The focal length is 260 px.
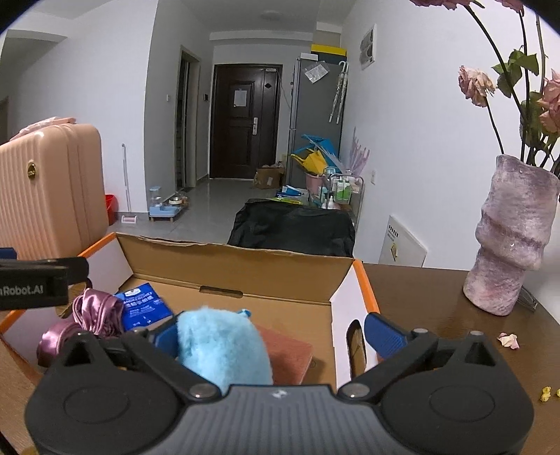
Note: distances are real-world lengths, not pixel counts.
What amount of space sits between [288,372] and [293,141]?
2759mm

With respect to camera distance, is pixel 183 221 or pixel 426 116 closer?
pixel 426 116

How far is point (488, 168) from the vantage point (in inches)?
21.80

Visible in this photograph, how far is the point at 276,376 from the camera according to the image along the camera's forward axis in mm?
191

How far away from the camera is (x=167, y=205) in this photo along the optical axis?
107.89 inches

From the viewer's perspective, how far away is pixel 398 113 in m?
1.165

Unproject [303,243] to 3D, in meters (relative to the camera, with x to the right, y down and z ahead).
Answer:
(0.095, -0.039, 1.080)

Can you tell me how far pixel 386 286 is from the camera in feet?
1.251

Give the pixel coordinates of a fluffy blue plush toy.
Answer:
[224,347]

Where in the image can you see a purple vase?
[511,238]

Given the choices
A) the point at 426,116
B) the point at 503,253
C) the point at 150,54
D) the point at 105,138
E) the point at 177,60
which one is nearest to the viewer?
the point at 503,253

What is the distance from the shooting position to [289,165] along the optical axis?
2.781 m

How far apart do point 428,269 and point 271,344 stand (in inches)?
14.45

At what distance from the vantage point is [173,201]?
2786 mm

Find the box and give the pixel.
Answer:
(245, 270)

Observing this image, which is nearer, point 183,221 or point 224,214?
point 183,221

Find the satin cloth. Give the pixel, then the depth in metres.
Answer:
(95, 310), 0.206 metres

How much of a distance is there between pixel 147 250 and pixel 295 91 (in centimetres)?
269.5

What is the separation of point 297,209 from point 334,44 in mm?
2994

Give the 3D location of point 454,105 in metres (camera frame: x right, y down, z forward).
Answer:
(0.633, -0.536, 0.679)

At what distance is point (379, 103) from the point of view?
1.447 meters
